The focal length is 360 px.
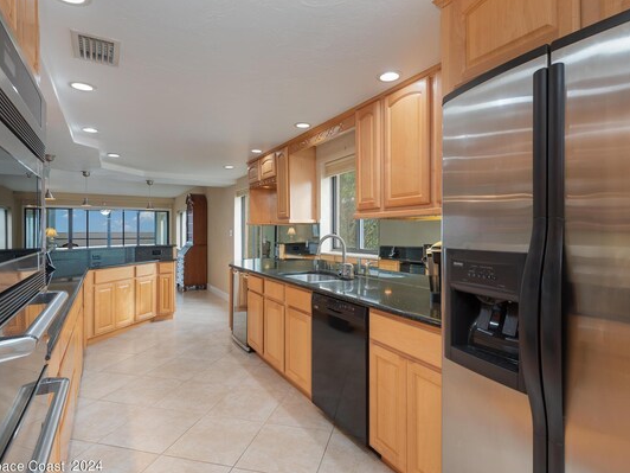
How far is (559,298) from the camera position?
3.07 feet

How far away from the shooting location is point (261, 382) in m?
3.07

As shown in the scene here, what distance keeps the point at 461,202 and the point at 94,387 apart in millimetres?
3189

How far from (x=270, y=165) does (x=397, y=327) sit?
118 inches

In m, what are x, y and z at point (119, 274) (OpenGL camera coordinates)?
(-2.49, -0.48, -4.57)

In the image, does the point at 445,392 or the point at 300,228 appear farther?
the point at 300,228

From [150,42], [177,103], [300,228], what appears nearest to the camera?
[150,42]

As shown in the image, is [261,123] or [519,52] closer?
[519,52]

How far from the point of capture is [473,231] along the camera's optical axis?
1241 millimetres

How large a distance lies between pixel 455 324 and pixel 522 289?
37 cm

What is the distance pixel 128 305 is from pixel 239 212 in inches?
105

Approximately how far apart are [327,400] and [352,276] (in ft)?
3.31

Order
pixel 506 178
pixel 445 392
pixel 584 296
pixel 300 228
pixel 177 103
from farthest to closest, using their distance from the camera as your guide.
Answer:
pixel 300 228
pixel 177 103
pixel 445 392
pixel 506 178
pixel 584 296

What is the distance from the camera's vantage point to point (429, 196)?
6.89ft

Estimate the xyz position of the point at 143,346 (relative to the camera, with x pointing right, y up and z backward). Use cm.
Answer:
(-195, -126, -410)

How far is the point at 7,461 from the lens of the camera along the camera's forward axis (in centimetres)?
69

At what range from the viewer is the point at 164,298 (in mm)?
5338

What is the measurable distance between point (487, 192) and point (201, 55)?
168cm

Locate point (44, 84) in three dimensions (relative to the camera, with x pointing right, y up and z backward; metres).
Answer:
(-1.71, 0.96, -2.29)

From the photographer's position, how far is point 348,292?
2.32 m

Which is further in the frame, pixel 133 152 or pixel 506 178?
pixel 133 152

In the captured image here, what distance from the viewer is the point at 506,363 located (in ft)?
3.72

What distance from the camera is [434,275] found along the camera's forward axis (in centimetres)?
184
